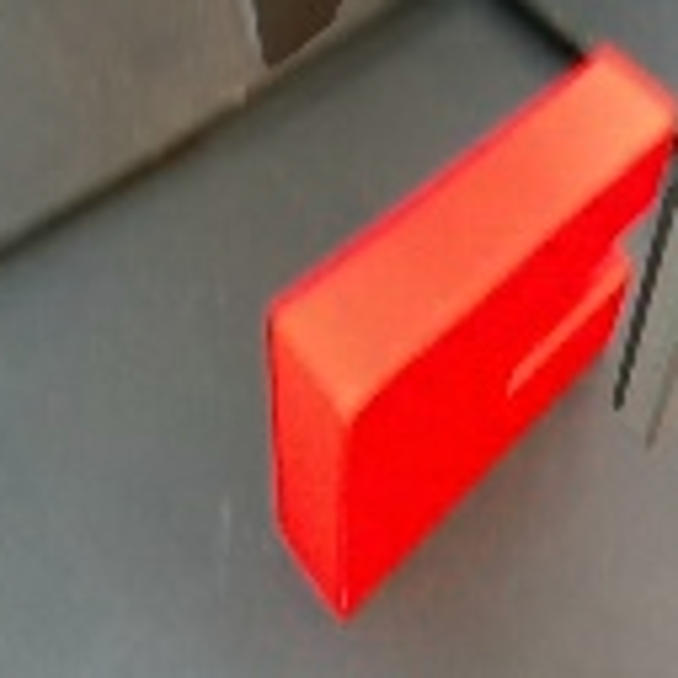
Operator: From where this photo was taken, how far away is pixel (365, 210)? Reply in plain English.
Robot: About 0.259 m from the camera.
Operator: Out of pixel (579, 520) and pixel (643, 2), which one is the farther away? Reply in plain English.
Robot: It's pixel (643, 2).
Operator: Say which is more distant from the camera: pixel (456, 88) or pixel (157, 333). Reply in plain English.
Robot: Pixel (456, 88) is the farther one.
